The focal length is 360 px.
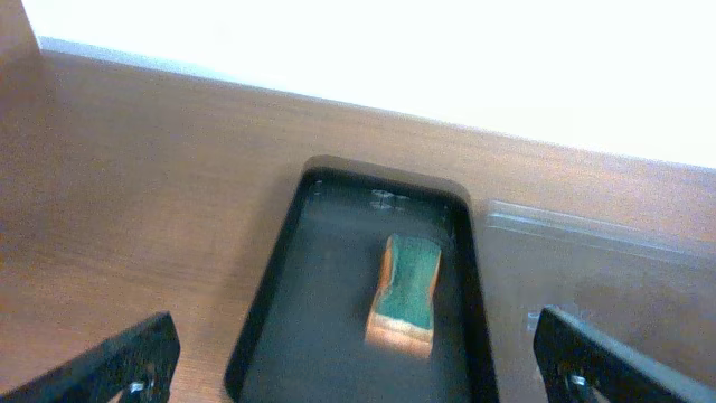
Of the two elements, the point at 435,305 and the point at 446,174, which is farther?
the point at 446,174

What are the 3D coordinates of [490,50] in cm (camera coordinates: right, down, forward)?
(21.1, -24.2, 57.8)

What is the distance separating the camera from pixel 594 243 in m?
0.440

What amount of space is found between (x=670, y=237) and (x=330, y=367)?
487mm

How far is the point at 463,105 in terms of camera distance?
25.33 inches

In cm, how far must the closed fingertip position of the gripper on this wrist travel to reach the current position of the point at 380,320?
21.2

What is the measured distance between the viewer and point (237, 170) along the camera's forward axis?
441 millimetres

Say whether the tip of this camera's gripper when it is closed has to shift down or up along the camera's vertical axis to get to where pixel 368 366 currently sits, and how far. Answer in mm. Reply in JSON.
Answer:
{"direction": "down", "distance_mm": 97}

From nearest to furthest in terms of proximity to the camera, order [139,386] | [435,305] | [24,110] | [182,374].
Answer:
[139,386] < [182,374] < [435,305] < [24,110]

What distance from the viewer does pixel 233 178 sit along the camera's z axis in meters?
0.430

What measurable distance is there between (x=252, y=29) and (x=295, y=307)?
0.475 m

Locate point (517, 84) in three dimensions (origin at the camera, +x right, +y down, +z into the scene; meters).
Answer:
(0.267, -0.198, 0.610)

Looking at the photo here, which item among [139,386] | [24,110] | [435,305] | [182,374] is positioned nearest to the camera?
[139,386]

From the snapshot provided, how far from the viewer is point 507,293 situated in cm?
36.5

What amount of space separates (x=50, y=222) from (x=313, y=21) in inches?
17.38

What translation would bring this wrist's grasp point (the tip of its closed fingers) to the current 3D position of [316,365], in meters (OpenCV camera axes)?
(-0.033, 0.094, 0.187)

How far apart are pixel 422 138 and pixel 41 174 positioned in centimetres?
47.9

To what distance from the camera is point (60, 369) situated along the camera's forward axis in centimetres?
6.5

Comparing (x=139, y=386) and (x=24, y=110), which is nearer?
(x=139, y=386)

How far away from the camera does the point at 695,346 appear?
13.88 inches

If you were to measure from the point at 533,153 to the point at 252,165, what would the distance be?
1.425 ft

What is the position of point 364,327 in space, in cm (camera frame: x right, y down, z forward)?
(0.4, 10.8, 31.3)

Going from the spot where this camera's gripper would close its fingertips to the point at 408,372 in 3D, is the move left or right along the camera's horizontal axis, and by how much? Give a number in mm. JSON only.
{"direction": "right", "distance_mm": 41}

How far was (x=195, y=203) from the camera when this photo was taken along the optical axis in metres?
0.391

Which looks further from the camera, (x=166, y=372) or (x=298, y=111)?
(x=298, y=111)

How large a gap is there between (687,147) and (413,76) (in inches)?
20.69

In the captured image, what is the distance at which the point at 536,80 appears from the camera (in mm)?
603
